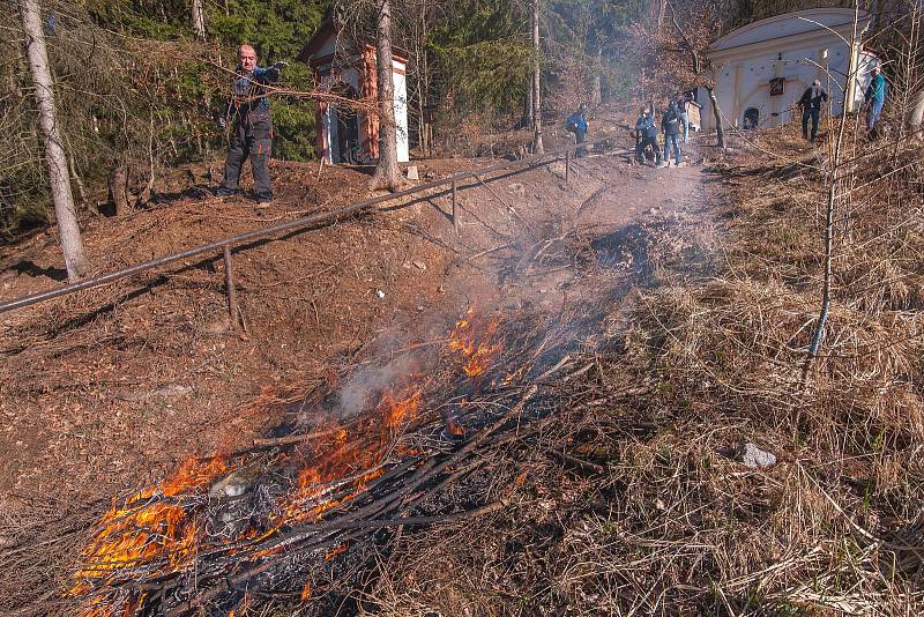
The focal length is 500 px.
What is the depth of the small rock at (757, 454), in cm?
319.7
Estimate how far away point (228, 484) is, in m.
3.90
